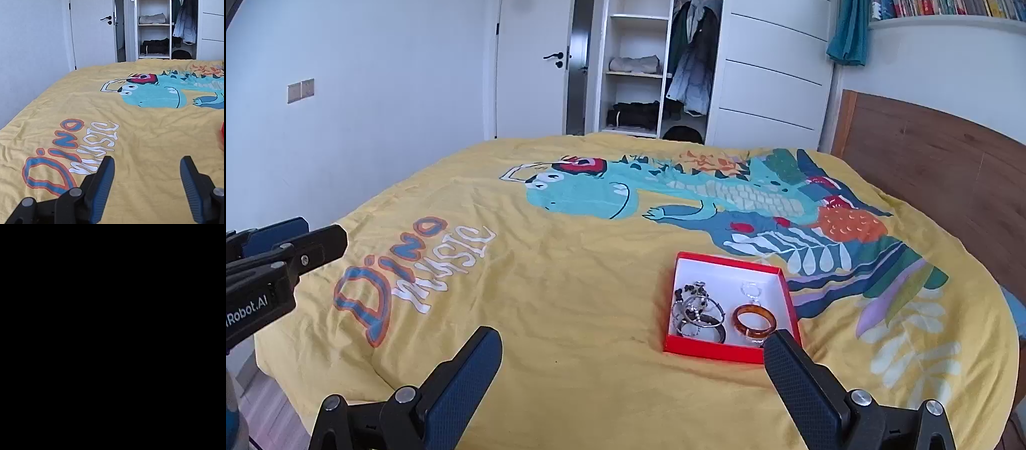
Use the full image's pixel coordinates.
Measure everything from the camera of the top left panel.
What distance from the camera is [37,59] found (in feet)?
6.219

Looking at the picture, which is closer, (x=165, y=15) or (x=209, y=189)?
(x=209, y=189)

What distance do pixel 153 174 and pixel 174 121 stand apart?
0.277m

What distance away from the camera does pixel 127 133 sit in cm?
59.5

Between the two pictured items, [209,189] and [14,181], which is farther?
[14,181]

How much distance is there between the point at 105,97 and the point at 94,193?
0.790 m

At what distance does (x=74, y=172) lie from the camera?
17.57 inches

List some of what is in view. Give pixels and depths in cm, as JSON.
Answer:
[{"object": "yellow dinosaur bedspread", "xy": [122, 106], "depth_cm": 75.9}]

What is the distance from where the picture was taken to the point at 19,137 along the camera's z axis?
64.4 cm

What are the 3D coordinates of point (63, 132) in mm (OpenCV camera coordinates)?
(-191, 78, 635)

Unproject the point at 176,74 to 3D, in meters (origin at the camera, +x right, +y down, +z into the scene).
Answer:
(0.423, -0.255, 1.051)

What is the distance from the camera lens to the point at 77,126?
2.163 feet

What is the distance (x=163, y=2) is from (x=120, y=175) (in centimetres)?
216.5

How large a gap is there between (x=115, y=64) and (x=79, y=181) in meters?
1.193

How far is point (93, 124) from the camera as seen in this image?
2.158ft

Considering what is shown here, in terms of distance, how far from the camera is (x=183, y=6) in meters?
1.447

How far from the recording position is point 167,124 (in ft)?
2.003

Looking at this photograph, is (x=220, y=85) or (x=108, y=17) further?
(x=108, y=17)
